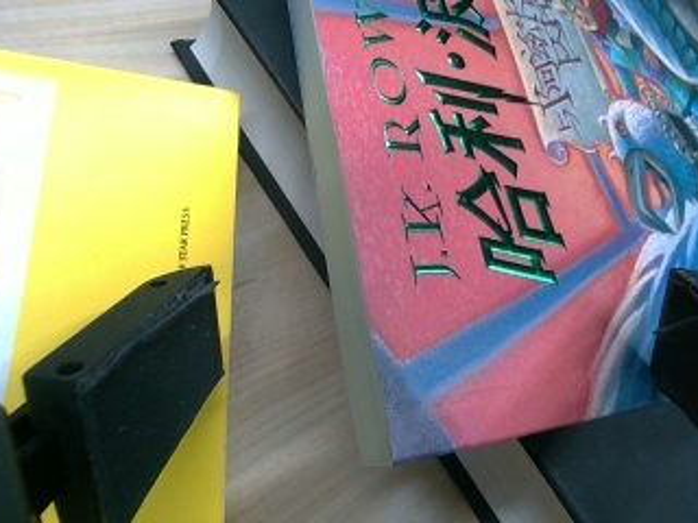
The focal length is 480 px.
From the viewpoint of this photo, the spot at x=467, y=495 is 12.6 cm away.
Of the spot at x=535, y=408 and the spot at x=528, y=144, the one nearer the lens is the spot at x=535, y=408.
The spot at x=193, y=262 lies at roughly 11.3 cm from the camera.
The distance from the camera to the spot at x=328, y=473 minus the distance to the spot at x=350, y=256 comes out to 2.7 cm.
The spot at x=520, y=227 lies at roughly 10.3 cm from the camera.
